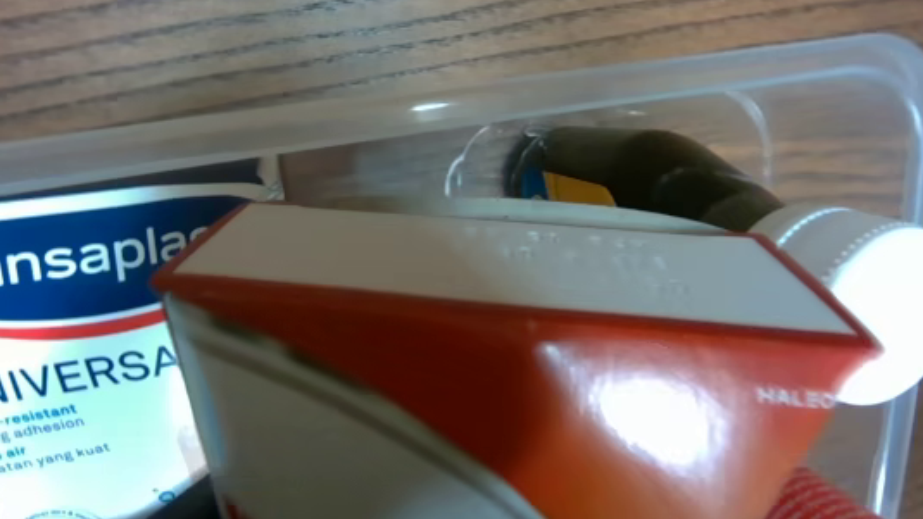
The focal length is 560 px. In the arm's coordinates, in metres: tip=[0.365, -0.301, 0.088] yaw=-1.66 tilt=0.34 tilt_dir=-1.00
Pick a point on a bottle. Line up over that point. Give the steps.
Bottle: pixel (880, 261)
Spot straight below the gripper: (368, 298)
Gap right in the picture ≈ 0.060 m
Gap up in the picture ≈ 0.037 m
Picture right, in the arm's axes = (cos(yaw), sin(yaw)) = (cos(-1.66), sin(-1.66)) = (-0.089, -0.996)
Picture up, in the arm's axes = (-sin(yaw), cos(yaw)) = (0.996, -0.089)
Move = gap right × picture right + gap up × picture up = 0.060 × (-0.089, -0.996) + 0.037 × (0.996, -0.089) = (0.032, -0.063) m
Target = tip + move = (0.365, -0.301) + (0.032, -0.063) = (0.397, -0.364) m
Length of the move = √(0.032² + (-0.063)²) = 0.071 m
Lined up before moving (within 0.02 m)? 0.071 ≥ 0.02, so no
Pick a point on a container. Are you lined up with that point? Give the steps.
Container: pixel (818, 111)
Spot straight below the gripper: (368, 298)
Gap right in the picture ≈ 0.171 m
Gap up in the picture ≈ 0.062 m
Picture right, in the arm's axes = (cos(yaw), sin(yaw)) = (cos(-1.66), sin(-1.66)) = (-0.089, -0.996)
Picture up, in the arm's axes = (-sin(yaw), cos(yaw)) = (0.996, -0.089)
Move = gap right × picture right + gap up × picture up = 0.171 × (-0.089, -0.996) + 0.062 × (0.996, -0.089) = (0.047, -0.176) m
Target = tip + move = (0.365, -0.301) + (0.047, -0.176) = (0.412, -0.477) m
Length of the move = √(0.047² + (-0.176)²) = 0.182 m
Lined up (within 0.02 m)? 0.182 ≥ 0.02, so no
